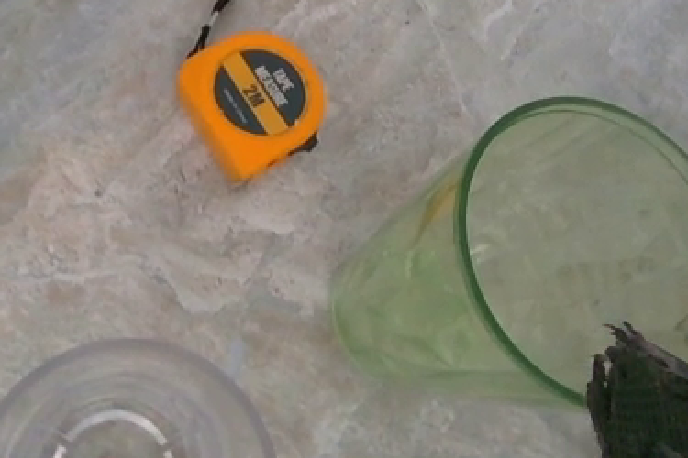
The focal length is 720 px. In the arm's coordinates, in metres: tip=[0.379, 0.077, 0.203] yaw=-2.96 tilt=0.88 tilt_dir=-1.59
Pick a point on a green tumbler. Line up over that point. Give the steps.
Green tumbler: pixel (573, 224)
Where the gripper would land: (135, 407)
Offset right in the image ≈ 0.120 m
Offset up in the image ≈ 0.051 m
Image right, in the arm's axes = (cos(yaw), sin(yaw)) = (cos(-2.96), sin(-2.96)) = (-0.984, -0.181)
Image up, in the arm's axes = (-sin(yaw), cos(yaw)) = (0.181, -0.984)
Move = offset right · image right + offset up · image up = 0.120 · (-0.984, -0.181) + 0.051 · (0.181, -0.984) = (-0.109, -0.072) m
New position = tip + move = (0.379, 0.077) + (-0.109, -0.072) = (0.270, 0.005) m
Distance to move = √((-0.109)² + (-0.072)²) = 0.131 m
Lined up already (within 0.02 m)? 0.131 ≥ 0.02, so no
